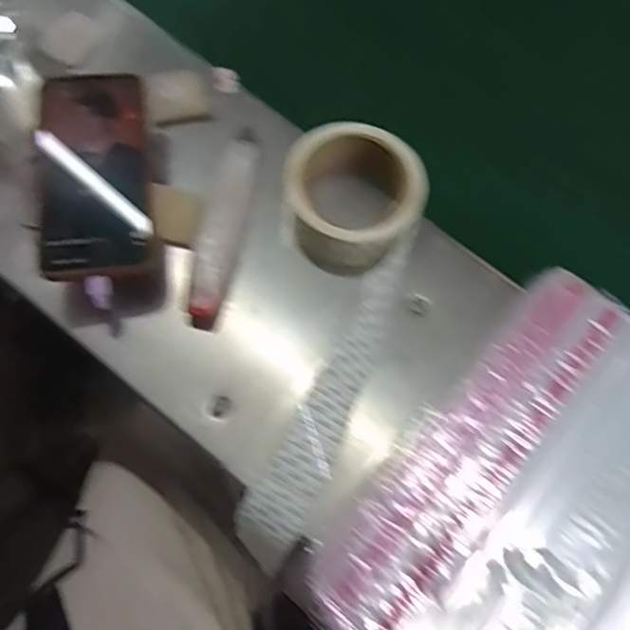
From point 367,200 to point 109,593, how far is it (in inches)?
15.41

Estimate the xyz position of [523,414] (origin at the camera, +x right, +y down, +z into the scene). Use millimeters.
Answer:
(137, 65, 393)

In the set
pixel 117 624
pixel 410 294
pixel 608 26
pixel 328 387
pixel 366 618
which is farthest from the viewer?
pixel 608 26

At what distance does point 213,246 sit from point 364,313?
117 millimetres

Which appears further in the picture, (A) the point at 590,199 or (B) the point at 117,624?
(A) the point at 590,199

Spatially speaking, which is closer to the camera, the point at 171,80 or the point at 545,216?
the point at 171,80

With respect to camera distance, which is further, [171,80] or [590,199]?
[590,199]

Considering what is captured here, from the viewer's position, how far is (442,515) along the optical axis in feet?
1.217

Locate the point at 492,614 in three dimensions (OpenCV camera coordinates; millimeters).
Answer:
(104, 175, 348)

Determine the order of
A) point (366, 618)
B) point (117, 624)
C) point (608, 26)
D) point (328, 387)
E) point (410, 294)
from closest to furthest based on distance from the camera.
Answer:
1. point (366, 618)
2. point (328, 387)
3. point (410, 294)
4. point (117, 624)
5. point (608, 26)

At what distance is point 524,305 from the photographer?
0.426 meters

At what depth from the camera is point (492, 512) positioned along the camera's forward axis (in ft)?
1.215

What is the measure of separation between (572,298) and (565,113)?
516 mm

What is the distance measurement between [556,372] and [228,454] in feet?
0.752

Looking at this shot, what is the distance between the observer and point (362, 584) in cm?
35.1

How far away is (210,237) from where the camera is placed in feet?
1.390

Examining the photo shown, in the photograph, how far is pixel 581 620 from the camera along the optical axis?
34.9 centimetres

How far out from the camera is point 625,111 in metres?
0.819

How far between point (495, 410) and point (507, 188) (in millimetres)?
573

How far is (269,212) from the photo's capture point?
0.458m

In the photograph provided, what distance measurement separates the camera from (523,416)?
0.393 meters

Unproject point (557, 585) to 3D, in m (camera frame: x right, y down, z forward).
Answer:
(0.144, 0.161, 0.353)

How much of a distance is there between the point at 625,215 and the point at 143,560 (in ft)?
2.485
